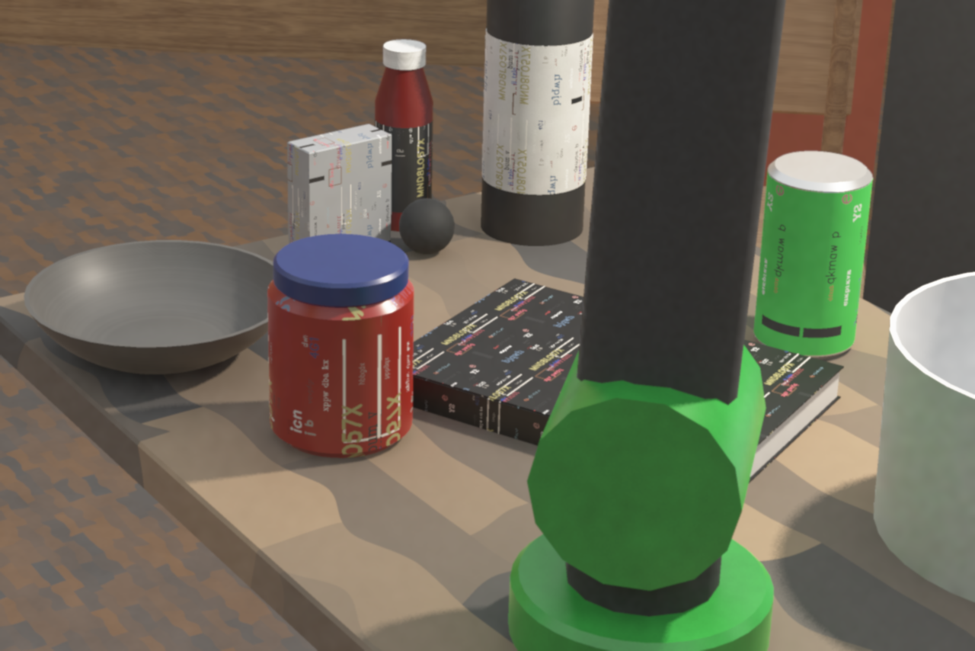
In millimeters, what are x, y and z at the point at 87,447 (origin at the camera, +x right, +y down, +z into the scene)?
(-582, 177, 3078)

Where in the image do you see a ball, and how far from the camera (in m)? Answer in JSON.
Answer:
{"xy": [426, 226], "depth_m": 1.487}

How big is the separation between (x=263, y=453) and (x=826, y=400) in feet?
1.140

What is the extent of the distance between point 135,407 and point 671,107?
0.492 meters

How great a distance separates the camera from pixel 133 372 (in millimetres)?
1304

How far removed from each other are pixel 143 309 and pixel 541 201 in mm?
302

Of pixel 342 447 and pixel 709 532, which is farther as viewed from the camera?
pixel 342 447

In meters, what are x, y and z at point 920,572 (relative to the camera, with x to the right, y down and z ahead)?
(0.231, 0.131, 1.127)

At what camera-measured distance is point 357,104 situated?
14.825 feet

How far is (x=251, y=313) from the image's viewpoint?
137.7cm

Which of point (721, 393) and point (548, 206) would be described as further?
point (548, 206)

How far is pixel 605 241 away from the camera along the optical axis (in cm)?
95.7

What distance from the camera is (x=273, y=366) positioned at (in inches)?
48.19

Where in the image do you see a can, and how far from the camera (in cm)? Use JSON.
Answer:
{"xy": [812, 253], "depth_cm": 133.4}

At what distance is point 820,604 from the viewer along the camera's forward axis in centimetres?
109.8

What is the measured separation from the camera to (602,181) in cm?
95.1

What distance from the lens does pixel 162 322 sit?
54.49 inches

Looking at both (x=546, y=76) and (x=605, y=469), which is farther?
(x=546, y=76)

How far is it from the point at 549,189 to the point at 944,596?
0.509 meters
